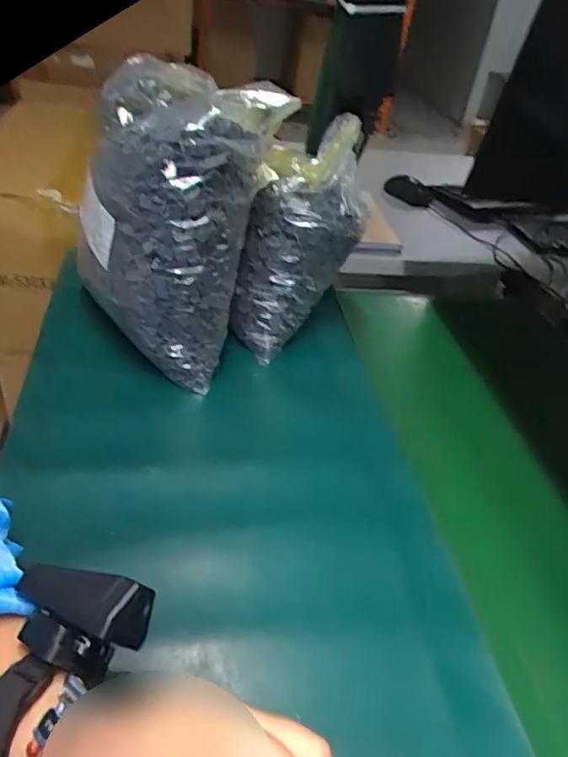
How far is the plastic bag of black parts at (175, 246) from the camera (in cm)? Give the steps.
Endpoints: (267, 83), (173, 383)
Real size ≈ 31.6 cm
Size in pixels = √((267 − 173)² + (383 − 83)²) = 314 px
Focal length ≈ 550 px
Depth = focal length × real size ÷ size in pixels = 550 × 31.6 ÷ 314 = 55.4 cm
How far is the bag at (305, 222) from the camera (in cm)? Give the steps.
Endpoints: (343, 115), (261, 363)
Real size ≈ 28.2 cm
Size in pixels = √((343 − 261)² + (363 − 115)²) = 261 px
Depth = focal length × real size ÷ size in pixels = 550 × 28.2 ÷ 261 = 59.4 cm
